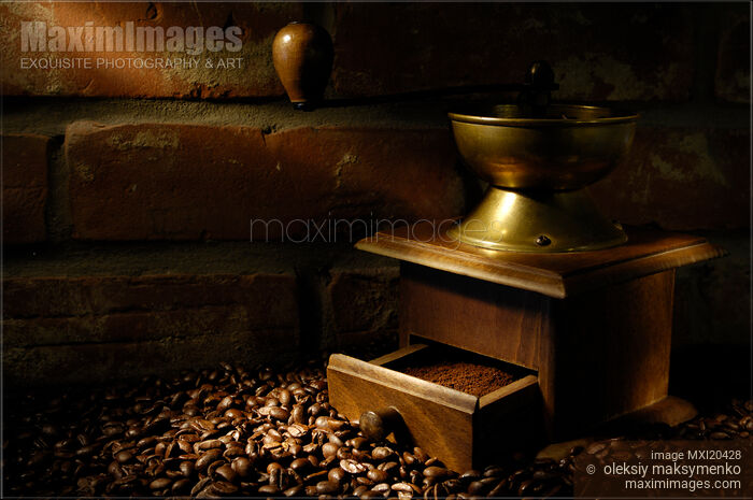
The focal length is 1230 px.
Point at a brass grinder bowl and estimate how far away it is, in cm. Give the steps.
Pixel: (541, 175)
Edge pixels: (449, 231), (631, 141)
Span in pixels = √((631 - 449)² + (231 - 141)²) = 203 px
True span ≈ 11.0 cm
Distance = focal length × true span / span in pixels = 1230 × 11.0 / 203 = 66.7 cm
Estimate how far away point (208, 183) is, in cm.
75.6
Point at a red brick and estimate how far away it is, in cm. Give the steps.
Pixel: (250, 177)
Edge pixels: (72, 184), (456, 171)
Span in pixels = √((456 - 72)² + (184 - 171)²) = 384 px
True span ≈ 23.6 cm
Distance = focal length × true span / span in pixels = 1230 × 23.6 / 384 = 75.6 cm
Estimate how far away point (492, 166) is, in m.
0.668
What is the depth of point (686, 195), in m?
0.811
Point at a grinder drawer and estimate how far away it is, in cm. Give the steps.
Pixel: (441, 404)
Edge pixels: (327, 374), (540, 422)
Span in pixels = √((540 - 327)² + (422 - 374)²) = 218 px
True span ≈ 11.5 cm
Distance = focal length × true span / span in pixels = 1230 × 11.5 / 218 = 64.9 cm
